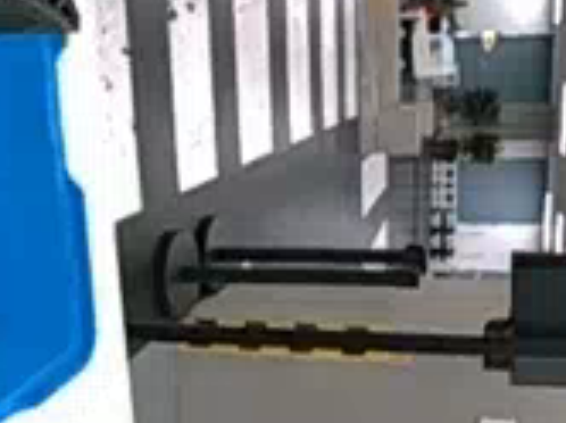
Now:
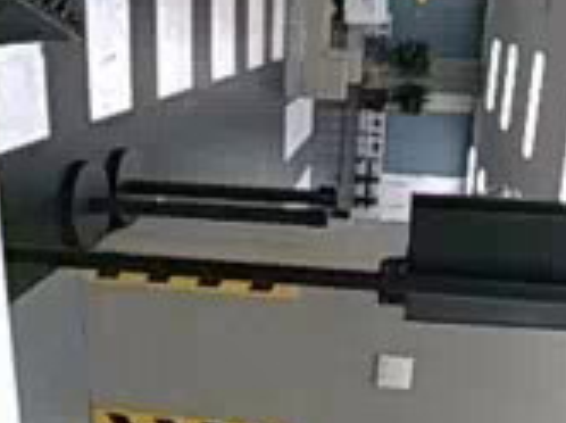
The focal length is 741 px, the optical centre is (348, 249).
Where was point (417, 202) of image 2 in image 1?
[517, 261]
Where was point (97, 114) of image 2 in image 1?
[185, 185]
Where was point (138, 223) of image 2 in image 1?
[227, 290]
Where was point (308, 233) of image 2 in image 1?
[400, 295]
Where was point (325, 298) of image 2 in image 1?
[420, 361]
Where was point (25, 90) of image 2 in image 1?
[118, 167]
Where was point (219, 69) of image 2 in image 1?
[297, 132]
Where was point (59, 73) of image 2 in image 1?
[149, 148]
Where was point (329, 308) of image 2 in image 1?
[424, 371]
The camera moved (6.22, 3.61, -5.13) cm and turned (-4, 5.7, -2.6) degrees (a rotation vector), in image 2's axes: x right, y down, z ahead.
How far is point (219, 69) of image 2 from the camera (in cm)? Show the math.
Same point in image 1: (297, 132)
Lens distortion: small
Without the rotation = (297, 132) rotated by (4, -5.7, 2.6) degrees = (228, 73)
Parallax in x = 228 - 219 = 9 px, too small to triangulate
Depth by eye ~ 437.1 cm
